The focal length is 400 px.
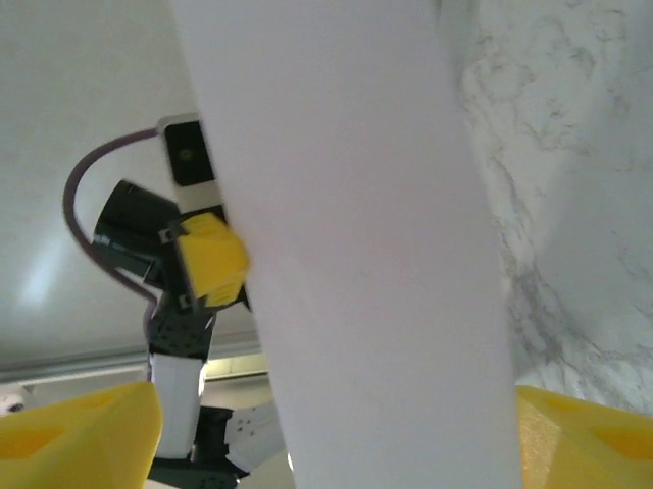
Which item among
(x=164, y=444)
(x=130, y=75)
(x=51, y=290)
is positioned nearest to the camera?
(x=164, y=444)

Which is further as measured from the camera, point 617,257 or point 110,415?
point 617,257

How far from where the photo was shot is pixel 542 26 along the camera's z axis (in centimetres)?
28.8

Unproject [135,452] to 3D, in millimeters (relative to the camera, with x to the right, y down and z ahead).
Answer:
(-40, 43, 83)

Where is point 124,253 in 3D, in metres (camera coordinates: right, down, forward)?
(-0.165, 0.004, 0.327)

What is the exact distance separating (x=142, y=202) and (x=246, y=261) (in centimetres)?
16.7

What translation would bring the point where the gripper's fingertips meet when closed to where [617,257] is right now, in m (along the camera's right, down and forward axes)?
(0.178, -0.030, 0.151)

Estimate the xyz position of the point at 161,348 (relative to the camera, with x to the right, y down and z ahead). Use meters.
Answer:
(-0.158, 0.097, 0.384)

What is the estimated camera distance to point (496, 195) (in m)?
0.395

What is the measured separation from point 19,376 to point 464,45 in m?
1.007

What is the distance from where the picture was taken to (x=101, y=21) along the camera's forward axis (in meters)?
0.475

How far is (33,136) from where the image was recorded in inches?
21.58

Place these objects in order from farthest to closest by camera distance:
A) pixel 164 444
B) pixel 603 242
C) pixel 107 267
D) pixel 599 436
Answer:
pixel 164 444 → pixel 107 267 → pixel 603 242 → pixel 599 436

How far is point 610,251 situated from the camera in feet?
0.821

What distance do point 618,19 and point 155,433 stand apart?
294mm

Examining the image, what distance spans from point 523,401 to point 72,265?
785 mm

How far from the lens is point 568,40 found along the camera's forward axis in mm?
262

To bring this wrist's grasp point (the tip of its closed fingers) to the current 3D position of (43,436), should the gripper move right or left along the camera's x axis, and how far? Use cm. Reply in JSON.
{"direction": "left", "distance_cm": 5.1}

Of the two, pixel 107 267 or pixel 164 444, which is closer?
pixel 107 267

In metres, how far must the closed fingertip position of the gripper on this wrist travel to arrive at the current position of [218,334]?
0.806

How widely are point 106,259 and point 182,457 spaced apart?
10.91 inches

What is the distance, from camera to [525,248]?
353 millimetres

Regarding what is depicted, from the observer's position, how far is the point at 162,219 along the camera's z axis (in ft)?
1.066

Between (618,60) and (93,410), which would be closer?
(93,410)

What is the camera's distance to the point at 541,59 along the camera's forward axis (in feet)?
0.967

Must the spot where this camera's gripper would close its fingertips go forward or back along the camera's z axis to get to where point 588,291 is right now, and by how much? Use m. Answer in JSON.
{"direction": "forward", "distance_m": 0.183}

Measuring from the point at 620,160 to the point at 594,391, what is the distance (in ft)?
0.534
